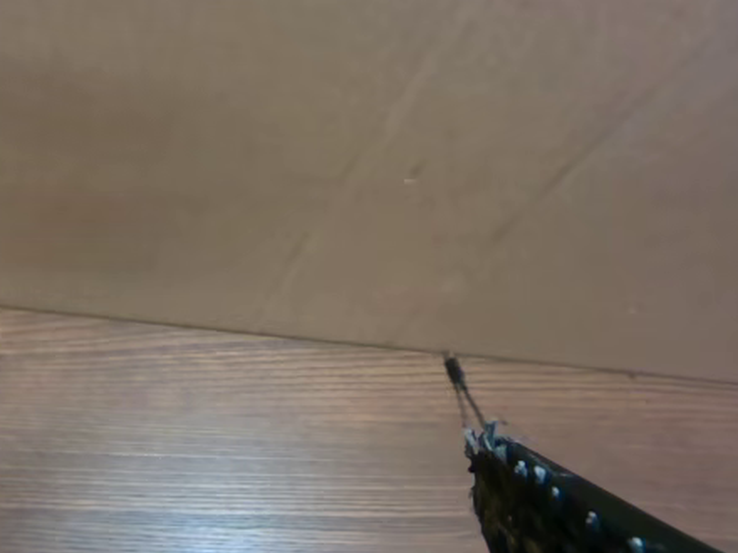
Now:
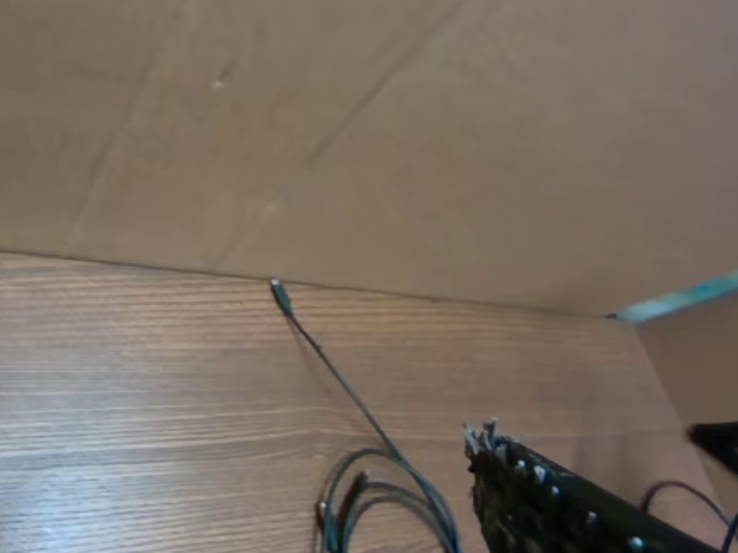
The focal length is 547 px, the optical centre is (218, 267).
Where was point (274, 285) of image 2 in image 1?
[449, 359]
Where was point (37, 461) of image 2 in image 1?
[241, 521]
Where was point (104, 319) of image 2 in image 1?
[292, 390]
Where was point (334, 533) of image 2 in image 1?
out of view
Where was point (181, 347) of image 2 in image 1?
[364, 419]
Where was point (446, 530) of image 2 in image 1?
out of view
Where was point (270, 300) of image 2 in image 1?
[446, 374]
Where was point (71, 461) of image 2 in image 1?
[270, 523]
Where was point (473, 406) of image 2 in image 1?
[691, 497]
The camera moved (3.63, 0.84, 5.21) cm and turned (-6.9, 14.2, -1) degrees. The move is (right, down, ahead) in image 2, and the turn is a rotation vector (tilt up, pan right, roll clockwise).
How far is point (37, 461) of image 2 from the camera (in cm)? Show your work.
Same point in image 1: (241, 521)
Lens distortion: small
With the camera's turn undone = (241, 521) rotated by (6.9, -14.2, 1) degrees = (102, 448)
Parallax in x = 102 - 37 = 65 px
Pixels from centre = 102 - 218 = -116 px
Depth = (focal length · move right - pixels from centre · move ahead) / parallax = (547 · 3.63 - (-116) · 5.21) / 65 = (1985.61 - (-604.36)) / 65 = 2589.97 / 65 = 39.8 cm
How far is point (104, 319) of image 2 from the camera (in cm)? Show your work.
Same point in image 1: (292, 390)
Lens distortion: small
With the camera's turn undone = (292, 390) rotated by (6.9, -14.2, 1) degrees = (154, 322)
Parallax in x = 154 - 104 = 50 px
Pixels from centre = 154 - 218 = -64 px
Depth = (focal length · move right - pixels from centre · move ahead) / parallax = (547 · 3.63 - (-64) · 5.21) / 50 = (1985.61 - (-333.44)) / 50 = 2319.05 / 50 = 46.4 cm
